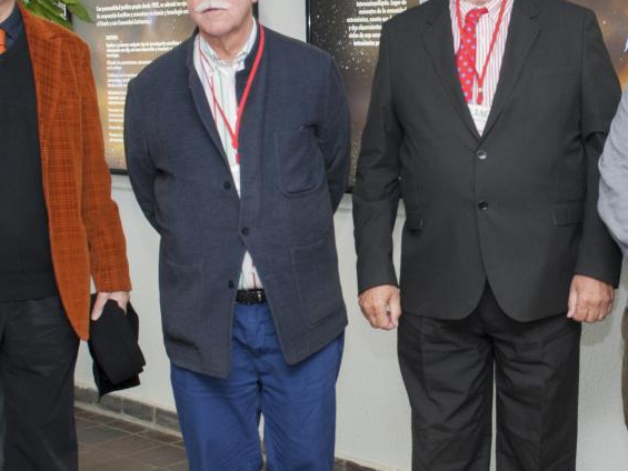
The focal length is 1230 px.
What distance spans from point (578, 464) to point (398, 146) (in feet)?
4.61

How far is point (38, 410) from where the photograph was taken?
3188 mm

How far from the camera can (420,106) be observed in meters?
3.08

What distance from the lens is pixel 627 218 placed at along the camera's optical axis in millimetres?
2771

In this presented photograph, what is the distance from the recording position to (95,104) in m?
3.33

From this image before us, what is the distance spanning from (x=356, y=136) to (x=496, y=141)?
1.55 m

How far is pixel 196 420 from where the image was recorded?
3.07 m

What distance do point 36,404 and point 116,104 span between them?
2531mm

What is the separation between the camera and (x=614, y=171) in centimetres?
283

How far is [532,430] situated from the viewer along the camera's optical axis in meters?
3.08

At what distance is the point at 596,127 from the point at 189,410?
48.4 inches

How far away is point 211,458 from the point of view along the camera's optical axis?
10.1ft

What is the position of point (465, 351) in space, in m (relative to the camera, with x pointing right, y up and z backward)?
(0.39, -0.30, -3.11)

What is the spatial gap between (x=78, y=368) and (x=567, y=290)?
11.3 feet

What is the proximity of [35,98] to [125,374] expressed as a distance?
2.43 feet

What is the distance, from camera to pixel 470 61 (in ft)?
10.1

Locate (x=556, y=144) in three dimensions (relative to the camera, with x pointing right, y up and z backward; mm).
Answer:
(593, 222, -2985)

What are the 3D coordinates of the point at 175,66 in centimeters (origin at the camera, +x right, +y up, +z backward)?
(-34, 42, -309)
